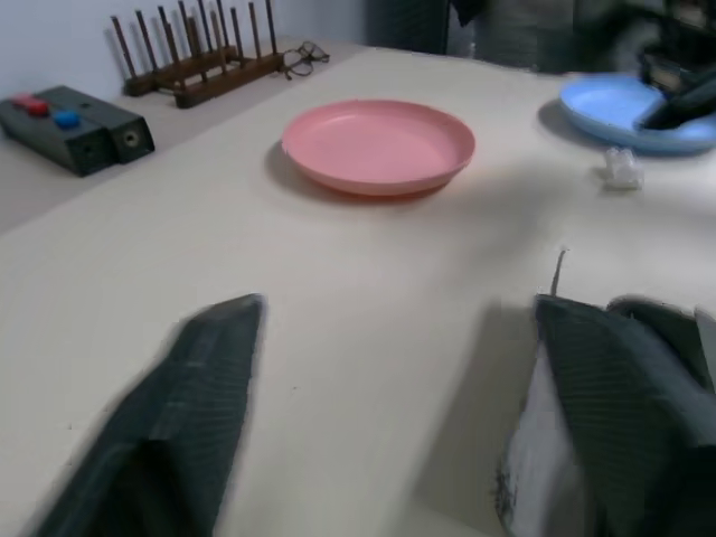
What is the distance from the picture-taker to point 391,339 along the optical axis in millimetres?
270

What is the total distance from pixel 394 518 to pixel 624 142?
1.468ft

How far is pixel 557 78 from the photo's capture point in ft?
2.37

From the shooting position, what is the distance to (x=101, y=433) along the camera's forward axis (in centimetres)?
5.9

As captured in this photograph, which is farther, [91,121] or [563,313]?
[91,121]

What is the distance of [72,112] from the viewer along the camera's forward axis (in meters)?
0.46

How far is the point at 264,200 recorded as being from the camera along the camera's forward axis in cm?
39.9

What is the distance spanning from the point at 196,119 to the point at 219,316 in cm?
54.5

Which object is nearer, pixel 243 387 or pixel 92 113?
pixel 243 387

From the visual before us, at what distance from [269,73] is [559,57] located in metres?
0.55

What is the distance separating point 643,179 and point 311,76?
484mm

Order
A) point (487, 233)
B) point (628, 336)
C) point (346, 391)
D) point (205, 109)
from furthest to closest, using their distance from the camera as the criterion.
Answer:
point (205, 109) → point (487, 233) → point (346, 391) → point (628, 336)

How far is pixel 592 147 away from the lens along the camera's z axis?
0.47 meters

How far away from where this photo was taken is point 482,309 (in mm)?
289

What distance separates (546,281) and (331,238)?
16.3 centimetres

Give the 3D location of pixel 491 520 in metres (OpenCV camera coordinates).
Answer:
(0.059, 0.111, 0.188)

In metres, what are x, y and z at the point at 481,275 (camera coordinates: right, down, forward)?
(0.089, 0.006, 0.314)

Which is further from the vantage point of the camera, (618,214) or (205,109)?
(205,109)

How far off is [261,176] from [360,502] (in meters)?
0.32

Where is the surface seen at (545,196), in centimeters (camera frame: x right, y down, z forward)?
(17.1, -6.5, 39.7)

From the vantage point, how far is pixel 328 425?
0.742 ft

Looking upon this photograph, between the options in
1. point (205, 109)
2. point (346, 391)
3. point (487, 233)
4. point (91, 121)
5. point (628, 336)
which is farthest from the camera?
point (205, 109)

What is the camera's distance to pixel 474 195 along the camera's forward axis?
1.316 ft
